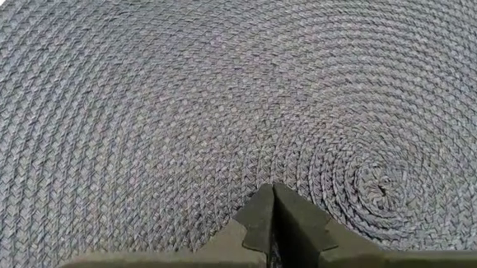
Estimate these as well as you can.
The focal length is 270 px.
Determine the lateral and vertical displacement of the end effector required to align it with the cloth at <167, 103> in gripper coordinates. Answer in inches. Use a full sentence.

The alignment correction needed for the cloth at <167, 103> in gripper coordinates is 1.7 in left and 1.4 in up.

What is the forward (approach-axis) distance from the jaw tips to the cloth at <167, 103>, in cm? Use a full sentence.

Projected onto the approach axis, the distance from the fingertips to the cloth at <167, 103> comes to 1.6 cm.

